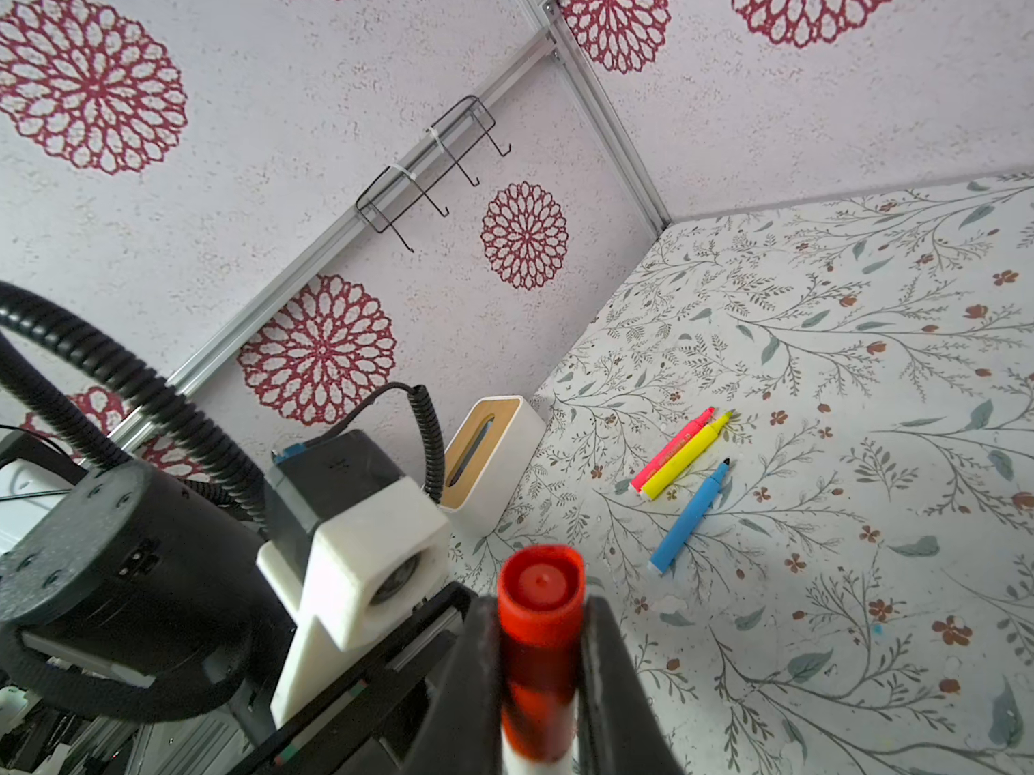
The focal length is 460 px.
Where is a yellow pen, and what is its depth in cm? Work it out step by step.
Location: (698, 443)
Edge pixels: (645, 495), (731, 412)
Apparent size = sqrt((731 - 645)^2 + (495 - 412)^2) = 120 px
Real size: about 12.0 cm
Distance from the camera = focal length * real size / apparent size = 460 * 12.0 / 120 = 46.0 cm
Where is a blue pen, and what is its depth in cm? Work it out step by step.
Location: (712, 486)
Edge pixels: (654, 570), (729, 463)
Apparent size = sqrt((729 - 654)^2 + (570 - 463)^2) = 131 px
Real size: about 11.7 cm
Distance from the camera = focal length * real size / apparent size = 460 * 11.7 / 131 = 41.1 cm
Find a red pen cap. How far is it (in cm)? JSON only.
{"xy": [543, 574], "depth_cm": 7.9}
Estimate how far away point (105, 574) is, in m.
0.148
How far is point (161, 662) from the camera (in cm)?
16.4
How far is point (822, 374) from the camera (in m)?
0.443
